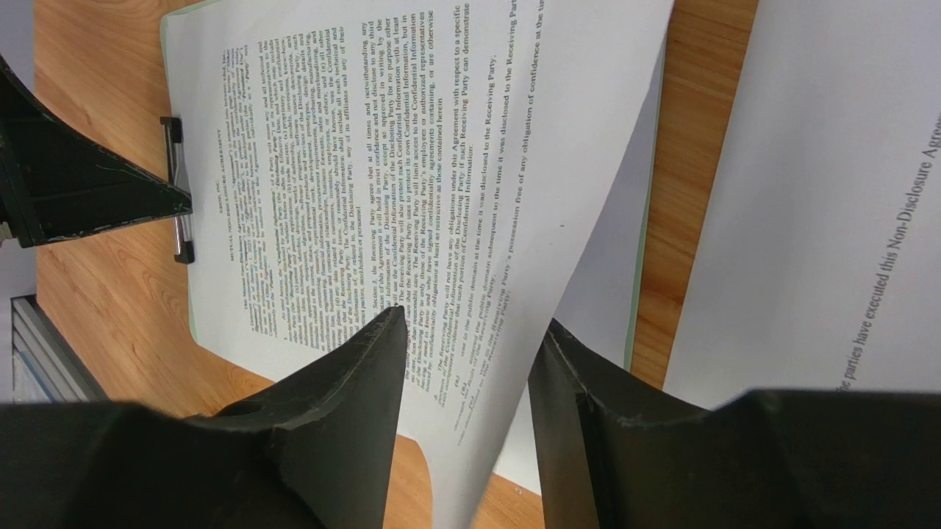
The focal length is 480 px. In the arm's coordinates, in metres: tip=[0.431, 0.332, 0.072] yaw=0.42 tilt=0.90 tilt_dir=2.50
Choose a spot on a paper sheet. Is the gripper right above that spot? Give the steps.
Paper sheet: at (811, 306)
Spot straight below the gripper: (531, 290)
Error right in the image ≈ 0.093 m
Error up in the image ≈ 0.003 m
Image right, in the arm's axes = (cos(yaw), sin(yaw)) = (cos(0.42), sin(0.42)) = (0.913, 0.408)
Image up, in the arm's axes = (-sin(yaw), cos(yaw)) = (-0.408, 0.913)
Move = error right × image right + error up × image up = 0.093 × (0.913, 0.408) + 0.003 × (-0.408, 0.913) = (0.084, 0.041) m
Goal = tip + move = (0.431, 0.332) + (0.084, 0.041) = (0.515, 0.373) m
Length of the move = √(0.084² + 0.041²) = 0.093 m
Lined up (within 0.02 m)? 0.093 ≥ 0.02, so no
